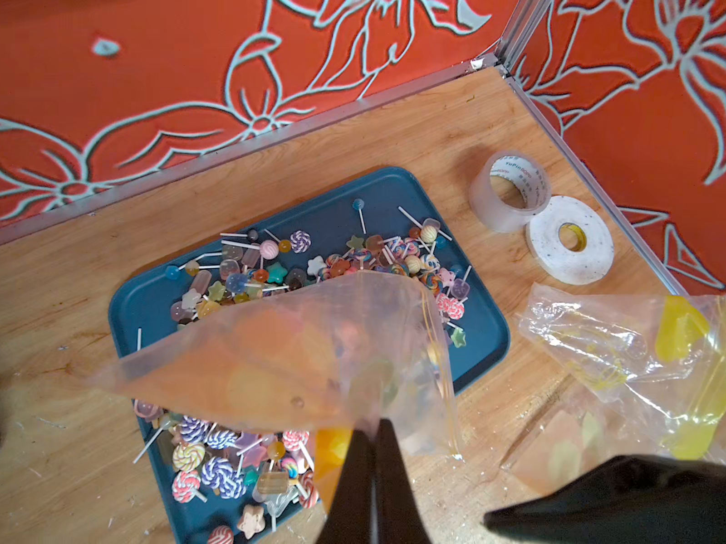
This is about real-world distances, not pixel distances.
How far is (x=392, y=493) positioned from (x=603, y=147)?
618 mm

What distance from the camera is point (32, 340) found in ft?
1.038

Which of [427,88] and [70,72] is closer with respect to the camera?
[70,72]

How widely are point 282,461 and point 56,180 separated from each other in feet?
1.254

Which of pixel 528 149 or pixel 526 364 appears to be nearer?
pixel 526 364

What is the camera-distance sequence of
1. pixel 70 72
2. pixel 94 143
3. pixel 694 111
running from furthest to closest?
pixel 694 111 → pixel 94 143 → pixel 70 72

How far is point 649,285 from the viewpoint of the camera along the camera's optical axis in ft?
1.358

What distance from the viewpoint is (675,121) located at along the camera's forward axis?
0.399 m

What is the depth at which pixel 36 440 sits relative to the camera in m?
0.294

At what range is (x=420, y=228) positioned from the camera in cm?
38.2

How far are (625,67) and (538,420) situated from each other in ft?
1.547

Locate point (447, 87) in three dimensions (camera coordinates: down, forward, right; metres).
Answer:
(-0.280, 0.482, 0.136)

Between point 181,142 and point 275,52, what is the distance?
0.516 ft

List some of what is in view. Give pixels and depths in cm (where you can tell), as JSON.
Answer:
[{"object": "blue tray", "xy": [329, 216], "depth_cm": 38.9}, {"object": "clear ziploc bag", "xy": [281, 357]}]

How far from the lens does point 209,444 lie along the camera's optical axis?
0.944ft

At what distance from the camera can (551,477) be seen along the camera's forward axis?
0.330 m

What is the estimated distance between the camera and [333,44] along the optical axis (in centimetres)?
38.0

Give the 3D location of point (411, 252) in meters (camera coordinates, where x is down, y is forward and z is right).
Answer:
(-0.024, 0.378, 0.061)
